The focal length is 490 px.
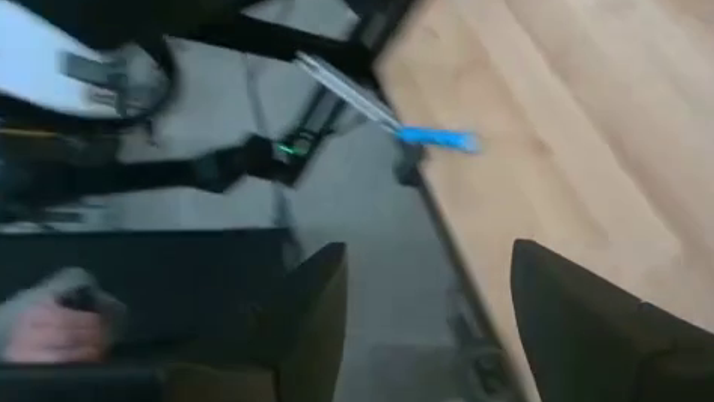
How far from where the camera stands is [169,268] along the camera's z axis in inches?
91.93

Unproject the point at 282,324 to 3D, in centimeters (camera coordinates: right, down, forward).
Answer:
(-1.0, 1.7, 6.8)

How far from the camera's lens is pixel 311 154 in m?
0.815

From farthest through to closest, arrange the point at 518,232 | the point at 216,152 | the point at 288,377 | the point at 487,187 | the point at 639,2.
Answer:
the point at 216,152 > the point at 487,187 > the point at 518,232 > the point at 639,2 > the point at 288,377

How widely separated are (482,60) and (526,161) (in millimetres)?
125

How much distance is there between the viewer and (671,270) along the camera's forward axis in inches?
13.56

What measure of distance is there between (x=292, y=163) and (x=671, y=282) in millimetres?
594

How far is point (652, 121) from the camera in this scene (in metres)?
0.356

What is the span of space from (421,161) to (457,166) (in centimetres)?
5.9

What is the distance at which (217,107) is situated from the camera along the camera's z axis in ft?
12.859

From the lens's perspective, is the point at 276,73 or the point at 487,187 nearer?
the point at 487,187

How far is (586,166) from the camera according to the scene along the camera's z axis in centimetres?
40.3

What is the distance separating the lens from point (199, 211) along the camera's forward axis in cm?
415.4

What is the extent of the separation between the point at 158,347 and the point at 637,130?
2.174m

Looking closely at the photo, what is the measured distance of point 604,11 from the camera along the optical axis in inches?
15.35

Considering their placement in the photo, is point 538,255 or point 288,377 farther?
point 538,255

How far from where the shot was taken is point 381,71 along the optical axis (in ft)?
2.161

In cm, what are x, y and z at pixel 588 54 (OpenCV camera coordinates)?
(20.0, -12.6, 40.2)

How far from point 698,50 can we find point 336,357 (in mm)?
370

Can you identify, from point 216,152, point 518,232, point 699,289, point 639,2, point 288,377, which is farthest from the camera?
point 216,152

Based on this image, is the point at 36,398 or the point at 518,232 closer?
the point at 36,398

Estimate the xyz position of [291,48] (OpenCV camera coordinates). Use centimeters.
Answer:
(-8.1, -19.1, 60.9)

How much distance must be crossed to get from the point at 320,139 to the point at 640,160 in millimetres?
514
